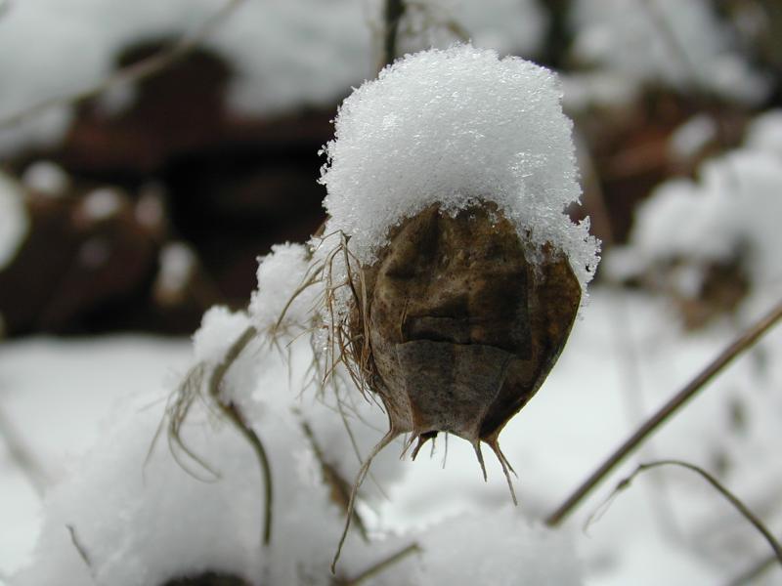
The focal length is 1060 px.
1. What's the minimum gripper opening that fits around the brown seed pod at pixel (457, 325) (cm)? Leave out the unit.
2.2
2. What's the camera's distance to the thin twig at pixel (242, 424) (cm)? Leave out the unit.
12.7
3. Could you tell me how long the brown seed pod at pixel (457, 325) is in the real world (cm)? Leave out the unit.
3.7
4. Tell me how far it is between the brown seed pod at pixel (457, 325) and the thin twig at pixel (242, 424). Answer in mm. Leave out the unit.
37
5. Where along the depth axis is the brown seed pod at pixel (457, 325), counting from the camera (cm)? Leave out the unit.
10.2
